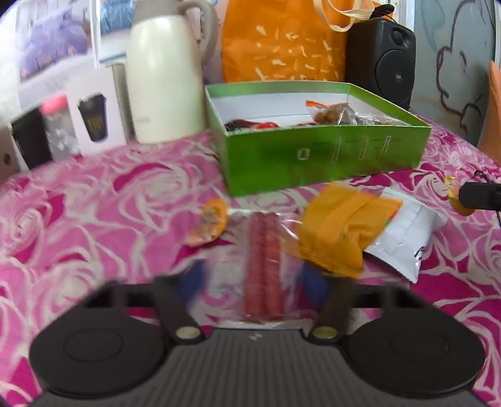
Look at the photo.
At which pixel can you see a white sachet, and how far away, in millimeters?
(x=404, y=239), 149 mm
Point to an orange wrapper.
(x=340, y=233)
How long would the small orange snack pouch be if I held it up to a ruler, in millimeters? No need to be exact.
40 mm
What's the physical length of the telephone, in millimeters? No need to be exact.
No telephone in view, so I can't say.
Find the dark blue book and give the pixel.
No dark blue book in view, so I can't say.
